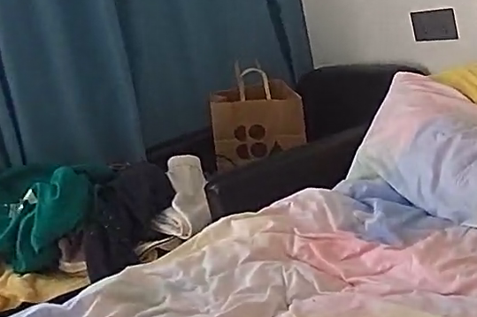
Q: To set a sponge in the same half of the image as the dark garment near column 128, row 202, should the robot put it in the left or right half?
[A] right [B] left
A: B
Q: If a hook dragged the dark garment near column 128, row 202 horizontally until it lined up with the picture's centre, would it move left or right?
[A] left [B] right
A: B
